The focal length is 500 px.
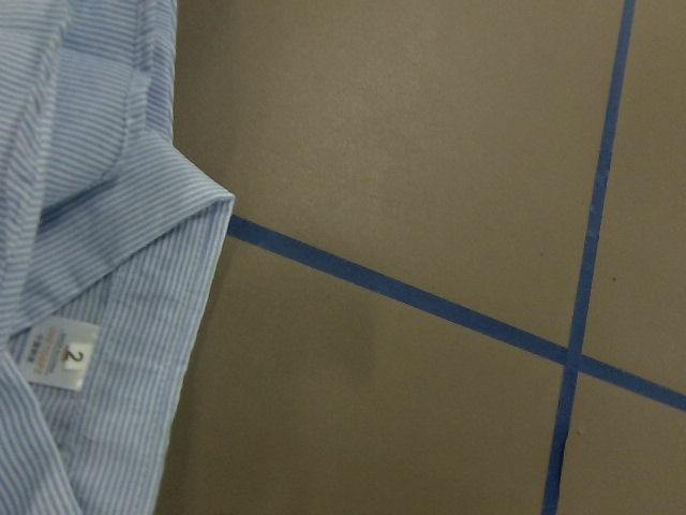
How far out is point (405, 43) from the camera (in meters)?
0.28

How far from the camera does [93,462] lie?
0.615ft

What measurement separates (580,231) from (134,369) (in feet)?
0.84

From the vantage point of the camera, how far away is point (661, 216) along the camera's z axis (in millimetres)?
329

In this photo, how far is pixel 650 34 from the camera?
36.0cm

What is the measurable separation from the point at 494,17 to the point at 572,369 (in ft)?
0.71

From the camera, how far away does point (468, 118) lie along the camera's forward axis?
28.7 centimetres

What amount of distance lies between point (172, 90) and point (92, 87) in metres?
0.03

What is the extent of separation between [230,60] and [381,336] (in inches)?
6.02

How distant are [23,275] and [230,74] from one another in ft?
0.42

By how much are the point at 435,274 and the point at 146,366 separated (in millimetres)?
146

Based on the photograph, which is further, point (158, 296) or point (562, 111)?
point (562, 111)

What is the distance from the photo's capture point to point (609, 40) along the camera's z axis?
34.3cm

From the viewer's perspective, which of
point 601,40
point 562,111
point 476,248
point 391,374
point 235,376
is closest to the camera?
point 235,376

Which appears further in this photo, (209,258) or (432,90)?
(432,90)

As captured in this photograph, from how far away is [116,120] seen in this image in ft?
0.70

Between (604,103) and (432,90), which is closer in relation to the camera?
(432,90)

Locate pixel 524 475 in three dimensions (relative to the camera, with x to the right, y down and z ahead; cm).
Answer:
(9.4, 11.4, 25.7)

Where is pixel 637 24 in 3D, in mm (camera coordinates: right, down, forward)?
(212, -168, 357)

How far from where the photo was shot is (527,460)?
260 mm

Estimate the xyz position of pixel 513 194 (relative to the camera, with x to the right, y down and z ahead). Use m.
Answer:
(0.099, -0.036, 0.289)

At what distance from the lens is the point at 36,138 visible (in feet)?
0.64

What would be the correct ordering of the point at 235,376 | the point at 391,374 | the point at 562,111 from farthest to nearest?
the point at 562,111
the point at 391,374
the point at 235,376
